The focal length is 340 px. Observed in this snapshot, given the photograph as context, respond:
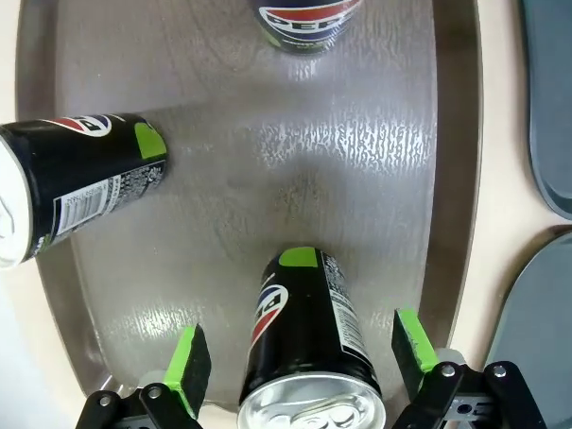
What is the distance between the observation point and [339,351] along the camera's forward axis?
109mm

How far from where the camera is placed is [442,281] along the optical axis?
0.205 metres

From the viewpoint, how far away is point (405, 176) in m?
0.195

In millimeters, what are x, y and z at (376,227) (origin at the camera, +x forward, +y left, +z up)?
(204, -55, -8)

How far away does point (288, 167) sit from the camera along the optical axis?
197mm

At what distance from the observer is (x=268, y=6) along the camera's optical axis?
0.101 m

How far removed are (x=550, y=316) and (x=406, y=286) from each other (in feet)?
0.496

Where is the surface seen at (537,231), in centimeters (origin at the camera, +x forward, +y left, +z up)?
(20.3, -18.4, -1.2)

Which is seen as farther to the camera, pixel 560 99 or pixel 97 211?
pixel 560 99

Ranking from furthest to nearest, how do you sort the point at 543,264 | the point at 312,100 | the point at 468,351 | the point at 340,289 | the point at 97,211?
the point at 468,351
the point at 543,264
the point at 312,100
the point at 340,289
the point at 97,211

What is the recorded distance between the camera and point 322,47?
0.172 meters

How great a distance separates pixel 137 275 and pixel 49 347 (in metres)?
0.152

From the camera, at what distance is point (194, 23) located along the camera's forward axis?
17.6cm

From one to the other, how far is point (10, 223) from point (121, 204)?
0.067 metres

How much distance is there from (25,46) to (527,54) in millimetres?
335

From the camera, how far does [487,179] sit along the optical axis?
196 mm

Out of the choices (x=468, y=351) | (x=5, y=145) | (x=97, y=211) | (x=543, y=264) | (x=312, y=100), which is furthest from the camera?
(x=468, y=351)

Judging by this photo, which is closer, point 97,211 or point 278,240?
point 97,211

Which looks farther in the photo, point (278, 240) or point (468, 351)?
point (468, 351)

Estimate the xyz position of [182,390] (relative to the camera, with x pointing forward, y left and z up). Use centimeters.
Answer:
(9.8, 3.4, -5.7)

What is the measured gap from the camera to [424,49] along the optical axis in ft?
0.571

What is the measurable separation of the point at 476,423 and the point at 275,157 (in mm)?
165

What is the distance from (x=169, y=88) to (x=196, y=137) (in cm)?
3.5
